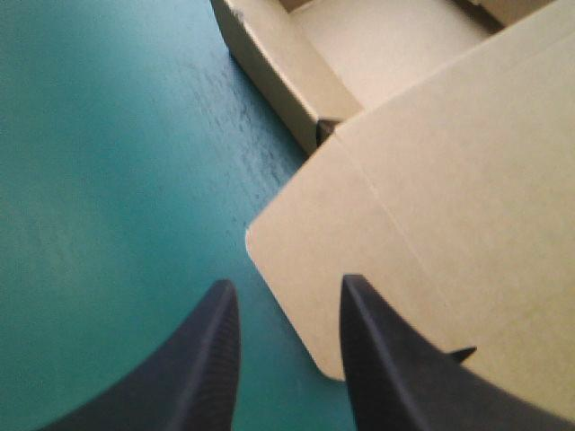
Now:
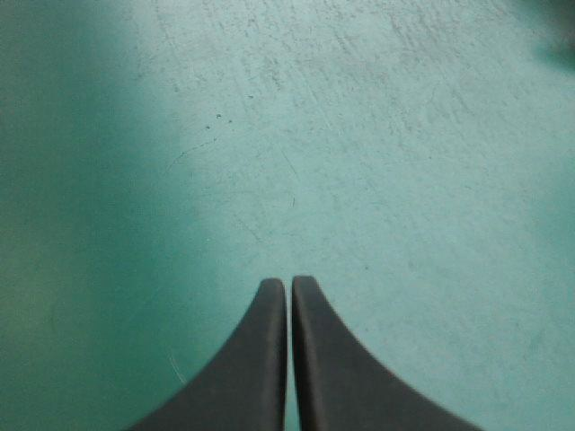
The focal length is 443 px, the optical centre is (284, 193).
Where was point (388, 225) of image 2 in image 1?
hidden
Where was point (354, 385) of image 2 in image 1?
on the gripper
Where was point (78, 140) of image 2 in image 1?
[126, 262]
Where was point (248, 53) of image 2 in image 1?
[245, 146]
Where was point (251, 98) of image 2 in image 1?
[256, 196]
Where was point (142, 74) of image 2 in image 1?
[161, 185]
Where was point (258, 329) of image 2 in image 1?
on the gripper
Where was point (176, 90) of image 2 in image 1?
[193, 197]
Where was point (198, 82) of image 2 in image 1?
[209, 185]
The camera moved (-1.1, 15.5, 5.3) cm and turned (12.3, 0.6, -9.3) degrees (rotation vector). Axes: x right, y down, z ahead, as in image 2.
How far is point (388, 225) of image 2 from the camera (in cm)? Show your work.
In image 1: hidden, so can't triangulate
Depth by eye ≈ 27.5 cm
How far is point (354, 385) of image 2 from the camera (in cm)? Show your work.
In image 1: it moves with the camera, so can't triangulate
Depth by eye ≈ 6.9 cm
